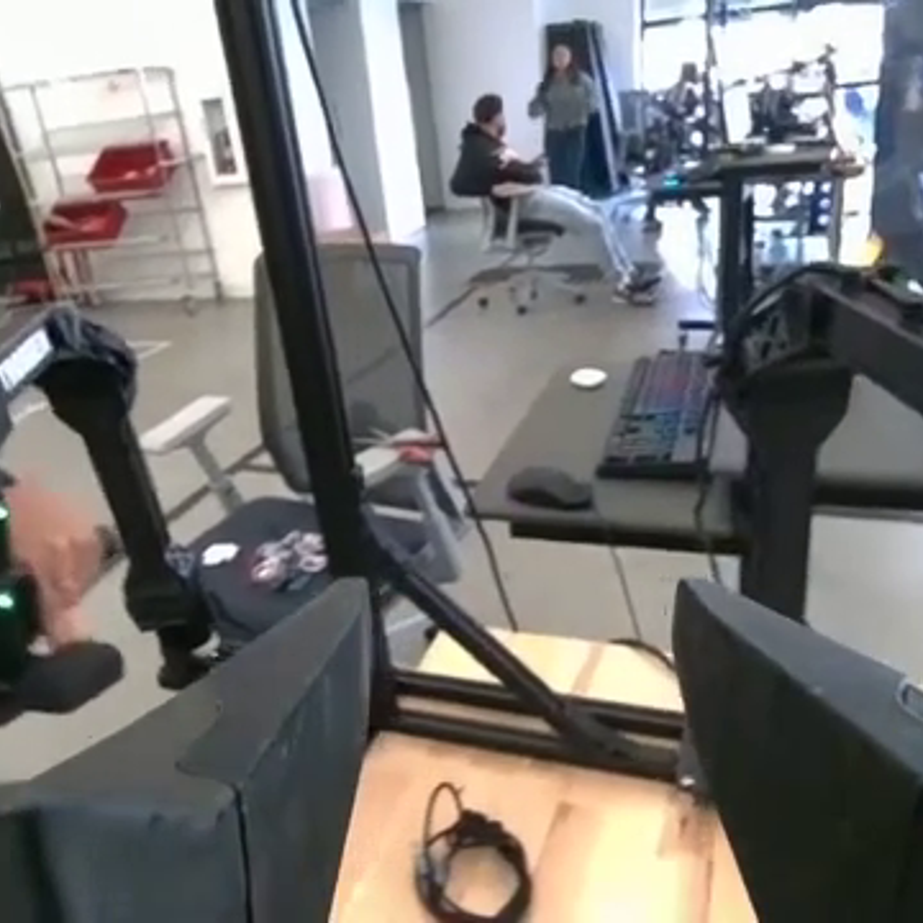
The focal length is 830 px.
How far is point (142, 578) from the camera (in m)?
0.841
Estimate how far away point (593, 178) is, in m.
5.151
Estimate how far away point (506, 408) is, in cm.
356.1
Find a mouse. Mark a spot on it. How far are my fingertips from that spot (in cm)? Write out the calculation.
Where the fingertips would meet: pixel (534, 606), depth ≈ 10.9 cm
Mouse: pixel (544, 488), depth ≈ 112.2 cm
Forward = object depth − fingertip depth = 112.2 − 10.9 = 101.3 cm
Right of the fingertips ≈ 11.2 cm
Down from the fingertips ≈ 1.2 cm
Straight-line distance = √(forward² + right² + down²) = √(101.3² + 11.2² + 1.2²) = 101.9 cm
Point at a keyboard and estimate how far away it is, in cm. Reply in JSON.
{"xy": [652, 447], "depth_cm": 117.1}
